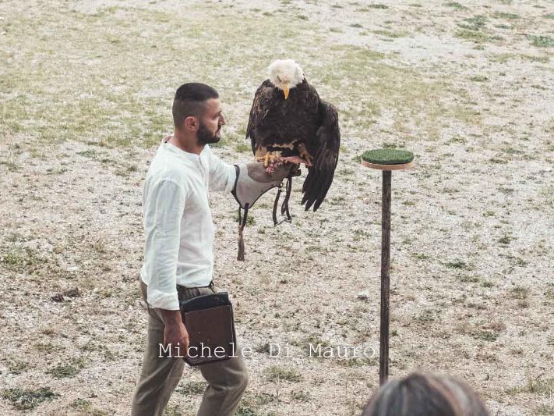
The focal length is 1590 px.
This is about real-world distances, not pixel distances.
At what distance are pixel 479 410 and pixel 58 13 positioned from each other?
28.9m

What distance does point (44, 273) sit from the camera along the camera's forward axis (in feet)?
40.2

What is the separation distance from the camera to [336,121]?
9416mm

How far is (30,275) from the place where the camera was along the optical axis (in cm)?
1218

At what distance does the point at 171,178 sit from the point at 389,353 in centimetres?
428

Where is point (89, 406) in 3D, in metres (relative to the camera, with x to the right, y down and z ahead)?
(-1.08, 1.14, 9.13)

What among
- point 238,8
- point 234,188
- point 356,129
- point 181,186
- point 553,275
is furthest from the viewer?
point 238,8

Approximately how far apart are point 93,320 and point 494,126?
11108mm

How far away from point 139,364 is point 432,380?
24.0 feet

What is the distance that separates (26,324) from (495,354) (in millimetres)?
3183

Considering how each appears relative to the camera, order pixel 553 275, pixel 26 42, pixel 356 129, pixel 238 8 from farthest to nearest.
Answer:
pixel 238 8 → pixel 26 42 → pixel 356 129 → pixel 553 275

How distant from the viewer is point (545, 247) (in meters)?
14.1

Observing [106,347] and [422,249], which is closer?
[106,347]

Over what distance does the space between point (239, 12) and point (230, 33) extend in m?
3.55

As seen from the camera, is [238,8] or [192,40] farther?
[238,8]

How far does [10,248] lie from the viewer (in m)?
13.0

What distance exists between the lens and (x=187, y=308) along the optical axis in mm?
7037

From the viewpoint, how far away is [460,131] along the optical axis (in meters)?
20.7

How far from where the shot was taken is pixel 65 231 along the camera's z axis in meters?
13.8

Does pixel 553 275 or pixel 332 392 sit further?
pixel 553 275

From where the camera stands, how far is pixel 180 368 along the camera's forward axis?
754 cm

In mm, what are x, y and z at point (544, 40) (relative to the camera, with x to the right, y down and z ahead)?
(5249, -3290, 31280)

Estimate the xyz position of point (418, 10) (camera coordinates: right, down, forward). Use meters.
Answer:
(3.09, -4.30, 34.74)
